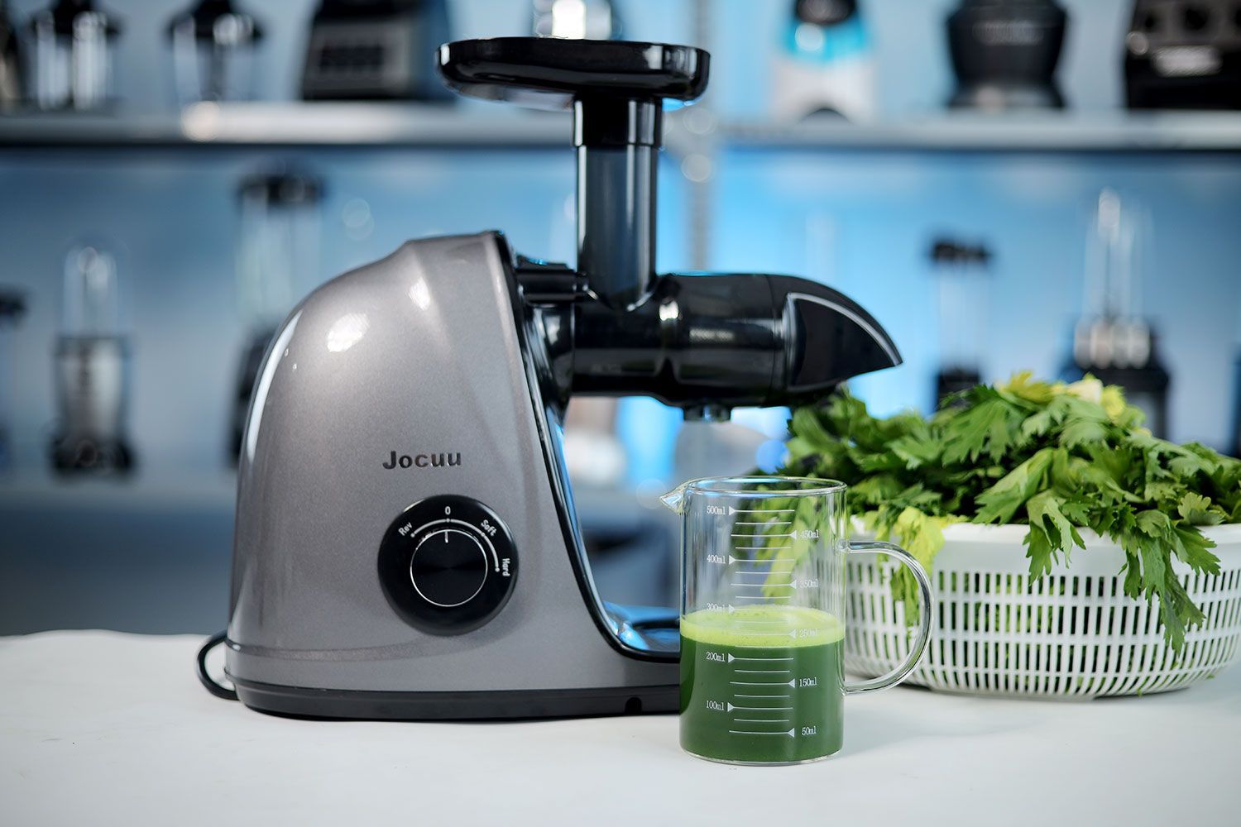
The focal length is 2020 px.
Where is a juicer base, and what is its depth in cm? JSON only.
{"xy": [457, 700], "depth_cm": 105.2}
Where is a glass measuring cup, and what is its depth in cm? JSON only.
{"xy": [771, 619], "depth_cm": 97.7}
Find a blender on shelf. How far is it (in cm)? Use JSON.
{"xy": [270, 265], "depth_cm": 249.8}
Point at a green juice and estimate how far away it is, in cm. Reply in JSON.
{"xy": [761, 683], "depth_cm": 96.2}
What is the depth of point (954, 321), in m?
2.474
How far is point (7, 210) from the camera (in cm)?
262.5
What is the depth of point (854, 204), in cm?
254.6
